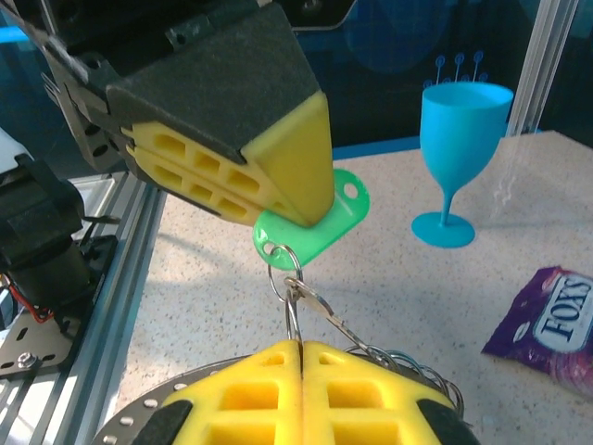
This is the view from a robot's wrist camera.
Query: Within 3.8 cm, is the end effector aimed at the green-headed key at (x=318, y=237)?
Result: Yes
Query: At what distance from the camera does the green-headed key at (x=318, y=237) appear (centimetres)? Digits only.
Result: 12.2
